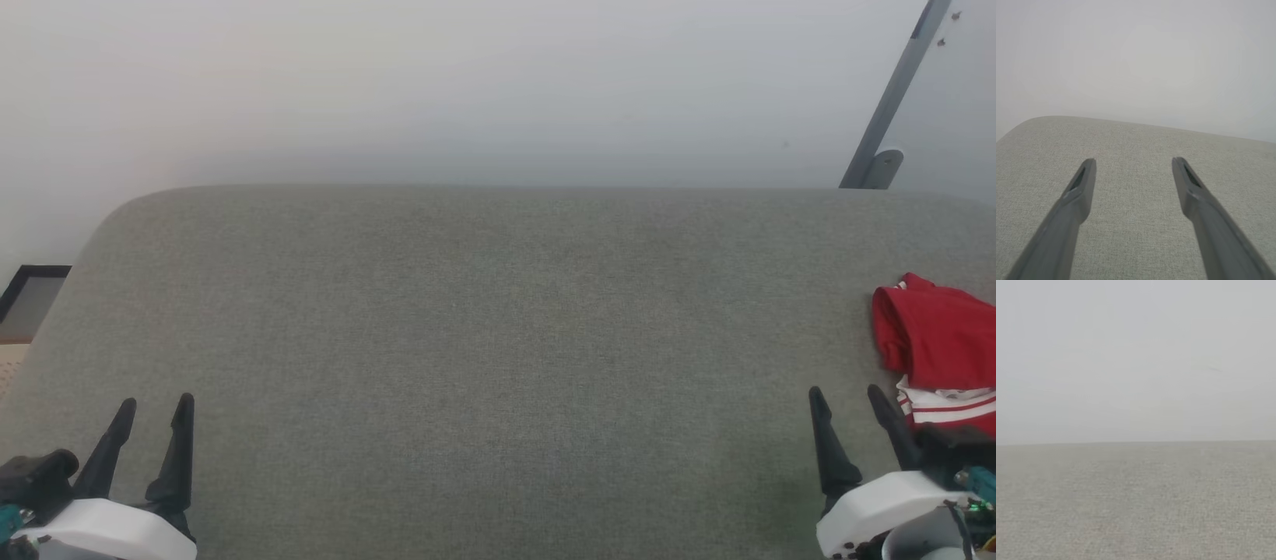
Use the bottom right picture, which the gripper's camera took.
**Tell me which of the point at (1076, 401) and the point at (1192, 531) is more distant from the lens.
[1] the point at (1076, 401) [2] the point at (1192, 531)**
1

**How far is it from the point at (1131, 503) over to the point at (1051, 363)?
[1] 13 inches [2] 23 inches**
1

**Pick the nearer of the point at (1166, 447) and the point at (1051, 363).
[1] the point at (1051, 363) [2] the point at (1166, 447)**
2

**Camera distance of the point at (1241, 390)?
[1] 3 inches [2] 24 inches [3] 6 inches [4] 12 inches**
2

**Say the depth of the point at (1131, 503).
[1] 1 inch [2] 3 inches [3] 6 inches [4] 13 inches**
4

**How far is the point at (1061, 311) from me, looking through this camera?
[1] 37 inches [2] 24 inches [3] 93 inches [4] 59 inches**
2

